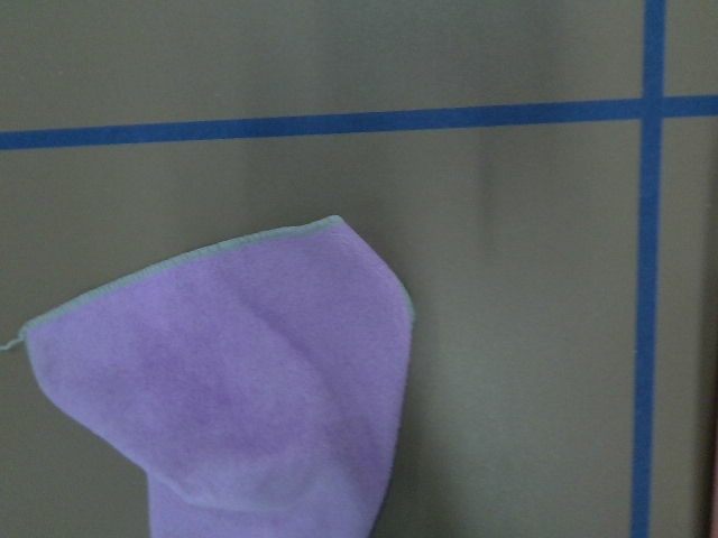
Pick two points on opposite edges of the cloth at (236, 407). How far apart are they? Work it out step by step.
Real size ≈ 16.5 cm
Edges: (114, 445), (408, 354)
Size in pixels = √((408 − 114)² + (445 − 354)²) = 308 px
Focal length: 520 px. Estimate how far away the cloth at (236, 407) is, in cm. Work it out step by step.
Depth = focal length × real size / size in pixels = 520 × 16.5 / 308 = 27.9 cm
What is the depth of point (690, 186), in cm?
25.6
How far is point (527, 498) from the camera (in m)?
0.29
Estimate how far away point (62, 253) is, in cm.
30.3
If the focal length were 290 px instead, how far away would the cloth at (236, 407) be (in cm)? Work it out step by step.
Depth = focal length × real size / size in pixels = 290 × 16.5 / 308 = 15.5 cm
